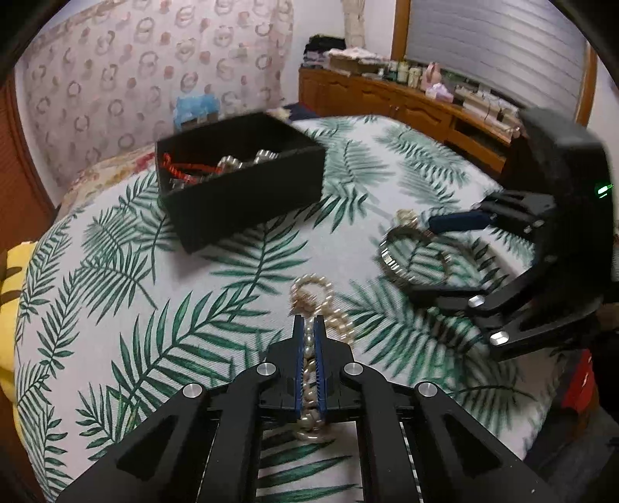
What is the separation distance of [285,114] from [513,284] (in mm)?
1417

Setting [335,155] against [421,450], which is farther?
[335,155]

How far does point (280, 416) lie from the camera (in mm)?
67

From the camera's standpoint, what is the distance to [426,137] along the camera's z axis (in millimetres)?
364

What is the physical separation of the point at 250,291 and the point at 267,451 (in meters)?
0.099

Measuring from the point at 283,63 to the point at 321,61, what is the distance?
0.349m

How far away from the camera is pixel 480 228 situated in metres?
0.162

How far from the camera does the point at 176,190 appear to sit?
0.127 m

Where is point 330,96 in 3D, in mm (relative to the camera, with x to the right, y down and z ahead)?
(170, -1340, 1573)

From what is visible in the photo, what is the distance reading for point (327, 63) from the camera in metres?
1.420

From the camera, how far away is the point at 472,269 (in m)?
0.171

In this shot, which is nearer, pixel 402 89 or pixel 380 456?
pixel 380 456

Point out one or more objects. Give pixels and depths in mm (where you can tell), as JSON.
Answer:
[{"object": "pearl necklace", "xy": [331, 323]}, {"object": "wooden dresser", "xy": [406, 105], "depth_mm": 1102}]

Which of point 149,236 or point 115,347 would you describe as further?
point 149,236

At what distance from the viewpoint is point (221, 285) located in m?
0.153

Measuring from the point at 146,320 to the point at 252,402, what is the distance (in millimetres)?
117

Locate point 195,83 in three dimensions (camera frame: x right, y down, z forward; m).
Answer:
(-0.911, -1.437, 1.334)

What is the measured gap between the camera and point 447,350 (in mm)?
128
